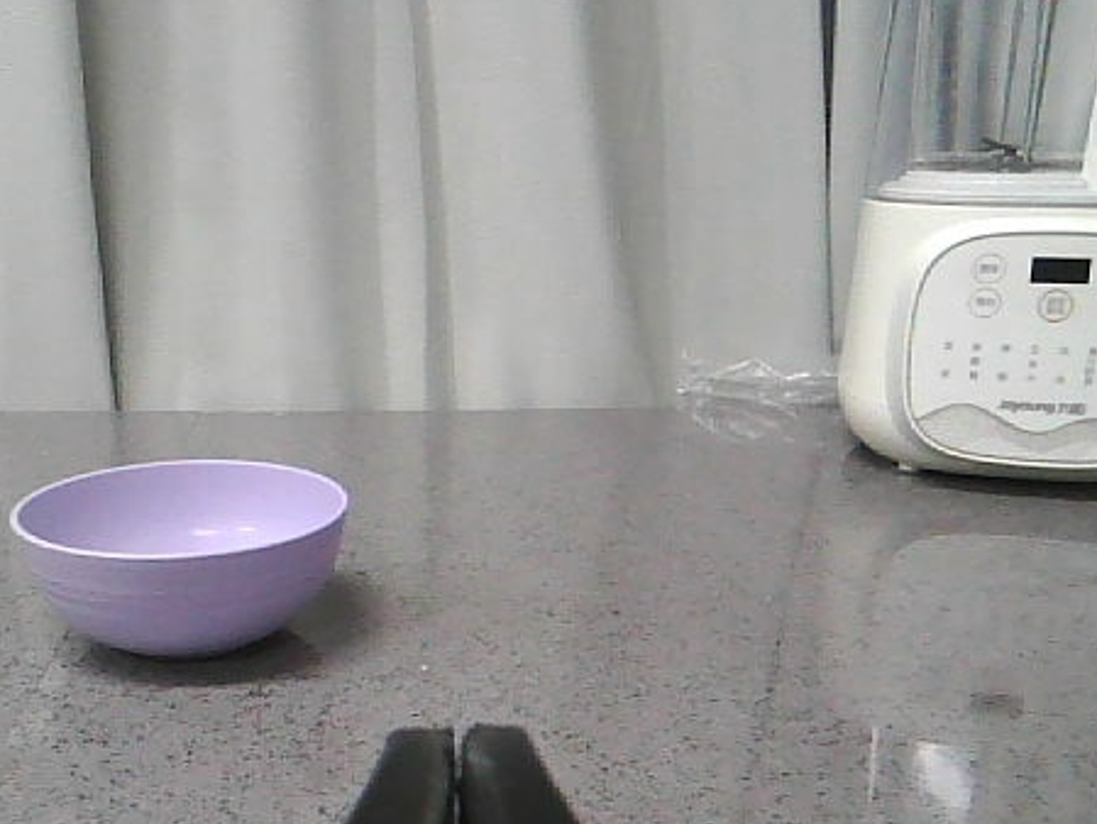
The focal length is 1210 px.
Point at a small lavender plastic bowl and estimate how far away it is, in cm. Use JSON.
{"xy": [194, 590], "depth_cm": 44.5}
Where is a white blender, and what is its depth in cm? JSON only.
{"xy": [1039, 260], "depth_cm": 67.8}
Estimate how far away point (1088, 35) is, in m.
0.72
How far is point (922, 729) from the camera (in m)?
0.44
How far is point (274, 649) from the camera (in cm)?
50.1
